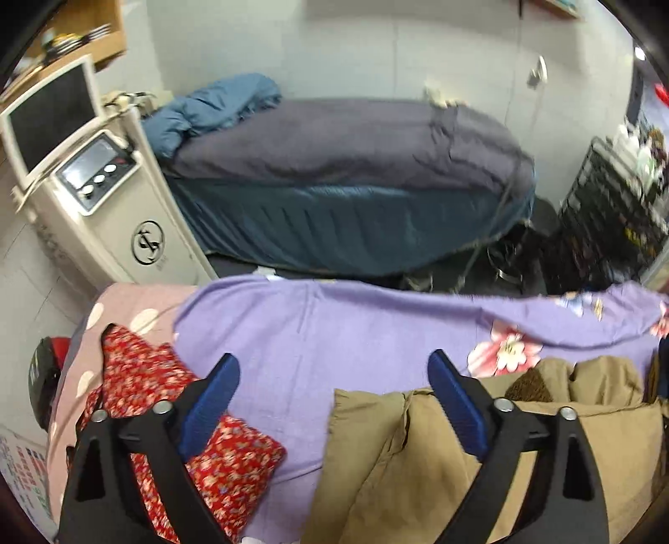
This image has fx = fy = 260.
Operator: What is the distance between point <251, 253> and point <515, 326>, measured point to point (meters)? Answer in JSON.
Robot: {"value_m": 1.102}
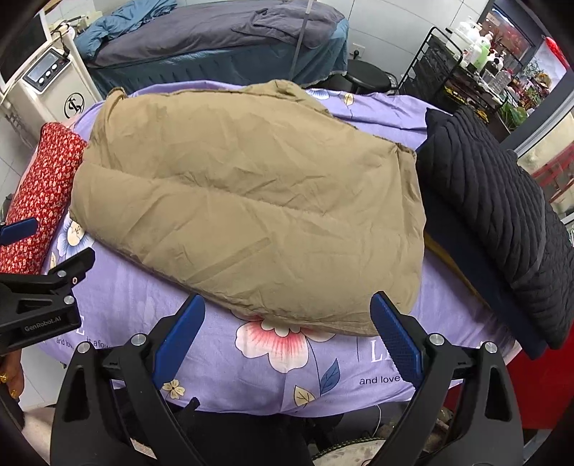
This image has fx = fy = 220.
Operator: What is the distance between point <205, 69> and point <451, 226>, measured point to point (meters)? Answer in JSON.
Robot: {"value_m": 1.070}
